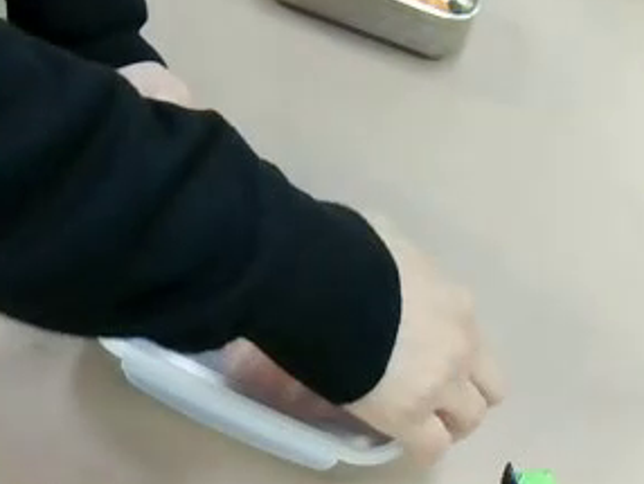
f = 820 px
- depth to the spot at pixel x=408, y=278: 41 centimetres
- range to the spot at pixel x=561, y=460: 49 centimetres
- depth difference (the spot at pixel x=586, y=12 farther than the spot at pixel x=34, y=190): 51 centimetres
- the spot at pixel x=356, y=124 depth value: 62 centimetres
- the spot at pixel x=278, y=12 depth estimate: 68 centimetres
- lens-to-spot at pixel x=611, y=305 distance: 57 centimetres
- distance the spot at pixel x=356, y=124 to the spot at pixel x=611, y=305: 23 centimetres
